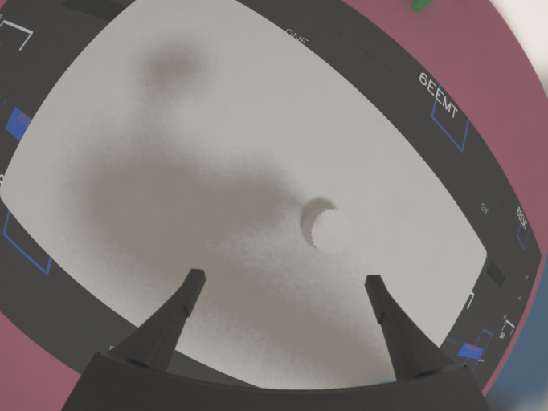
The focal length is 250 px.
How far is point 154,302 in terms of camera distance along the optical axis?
7.92 inches

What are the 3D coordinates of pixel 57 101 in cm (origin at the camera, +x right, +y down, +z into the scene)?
(-22.5, -10.8, 16.8)

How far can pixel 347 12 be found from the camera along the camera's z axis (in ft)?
0.78

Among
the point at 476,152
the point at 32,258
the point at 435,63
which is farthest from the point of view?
the point at 435,63

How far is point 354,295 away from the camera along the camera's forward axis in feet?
0.81

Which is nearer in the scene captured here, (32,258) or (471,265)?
(32,258)

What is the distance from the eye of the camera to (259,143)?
0.22m

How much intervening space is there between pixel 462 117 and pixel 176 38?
1.329 ft

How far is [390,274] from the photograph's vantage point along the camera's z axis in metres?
0.26

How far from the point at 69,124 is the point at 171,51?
12.5 cm

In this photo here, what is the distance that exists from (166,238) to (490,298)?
0.57 metres

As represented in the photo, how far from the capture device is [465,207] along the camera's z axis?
0.29 meters

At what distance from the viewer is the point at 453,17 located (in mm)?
1414

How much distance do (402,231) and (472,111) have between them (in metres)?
2.01

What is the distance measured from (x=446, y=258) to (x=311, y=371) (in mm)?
238

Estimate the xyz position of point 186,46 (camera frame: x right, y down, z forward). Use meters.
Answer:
(-0.088, -0.158, 0.198)

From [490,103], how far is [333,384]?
102.19 inches

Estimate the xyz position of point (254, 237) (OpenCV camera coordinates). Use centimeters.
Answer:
(-1.8, 2.9, 22.1)

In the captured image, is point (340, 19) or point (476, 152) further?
point (476, 152)

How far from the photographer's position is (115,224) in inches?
7.53

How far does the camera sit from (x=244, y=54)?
8.35 inches

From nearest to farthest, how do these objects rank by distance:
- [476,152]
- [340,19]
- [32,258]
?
[32,258]
[340,19]
[476,152]
